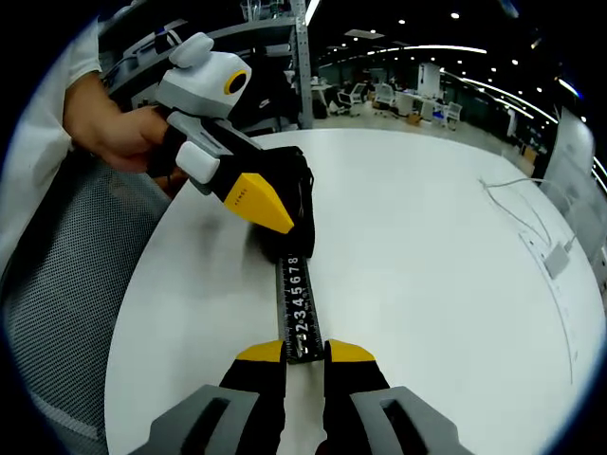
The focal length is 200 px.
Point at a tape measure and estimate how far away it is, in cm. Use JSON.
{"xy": [298, 322], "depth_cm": 12.1}
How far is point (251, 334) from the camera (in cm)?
13.5
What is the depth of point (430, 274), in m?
0.162
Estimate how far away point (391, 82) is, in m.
3.461
